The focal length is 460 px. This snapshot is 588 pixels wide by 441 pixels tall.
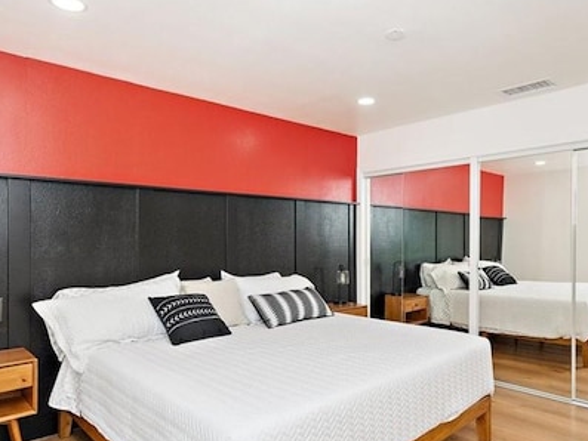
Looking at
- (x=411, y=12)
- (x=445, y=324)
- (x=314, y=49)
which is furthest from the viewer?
(x=445, y=324)

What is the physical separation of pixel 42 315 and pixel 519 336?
384 centimetres

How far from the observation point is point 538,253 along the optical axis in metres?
3.96

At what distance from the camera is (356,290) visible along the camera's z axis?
5.17 metres

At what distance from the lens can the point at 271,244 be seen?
4.31m

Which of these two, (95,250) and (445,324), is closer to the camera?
(95,250)

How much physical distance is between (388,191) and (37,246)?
11.5 feet

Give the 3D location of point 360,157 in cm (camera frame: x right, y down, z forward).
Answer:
(77, -72, 524)

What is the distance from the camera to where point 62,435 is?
3.02 metres

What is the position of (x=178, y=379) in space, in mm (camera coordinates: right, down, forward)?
(-525, 730, 2082)

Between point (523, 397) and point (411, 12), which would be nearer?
point (411, 12)

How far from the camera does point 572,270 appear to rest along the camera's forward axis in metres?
3.69

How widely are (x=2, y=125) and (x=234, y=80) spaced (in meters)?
1.56

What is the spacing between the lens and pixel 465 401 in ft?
8.46

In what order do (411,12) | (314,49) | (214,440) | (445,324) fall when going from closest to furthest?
(214,440)
(411,12)
(314,49)
(445,324)

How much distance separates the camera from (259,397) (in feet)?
6.14

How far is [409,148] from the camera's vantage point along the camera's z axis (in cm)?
471

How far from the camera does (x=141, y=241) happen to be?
3.48 m

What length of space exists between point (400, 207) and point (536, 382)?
2145mm

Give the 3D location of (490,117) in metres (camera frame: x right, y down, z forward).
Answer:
(1.77, -0.92, 4.05)

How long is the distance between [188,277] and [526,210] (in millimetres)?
3026

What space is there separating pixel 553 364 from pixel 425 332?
75.9 inches

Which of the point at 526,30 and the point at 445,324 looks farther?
the point at 445,324
